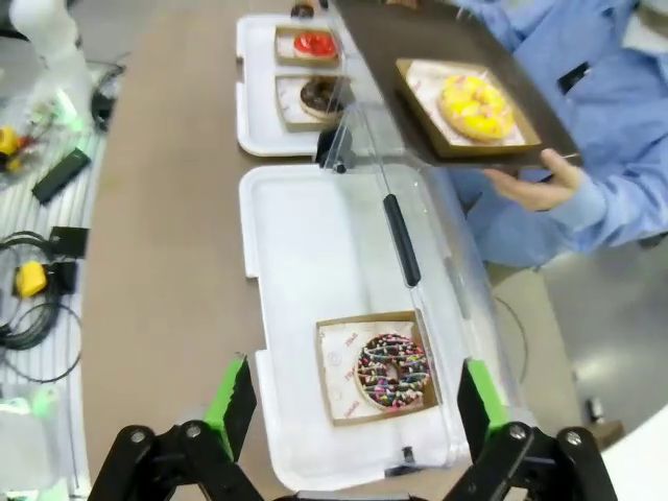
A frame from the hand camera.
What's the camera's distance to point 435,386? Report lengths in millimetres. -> Around 461 mm.
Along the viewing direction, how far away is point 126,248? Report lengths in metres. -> Around 0.489 m.
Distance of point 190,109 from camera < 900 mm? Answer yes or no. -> Yes.
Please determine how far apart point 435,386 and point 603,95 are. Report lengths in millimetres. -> Around 467 mm.
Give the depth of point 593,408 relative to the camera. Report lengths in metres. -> Around 1.457 m.
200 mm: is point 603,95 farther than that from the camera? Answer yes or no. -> Yes.
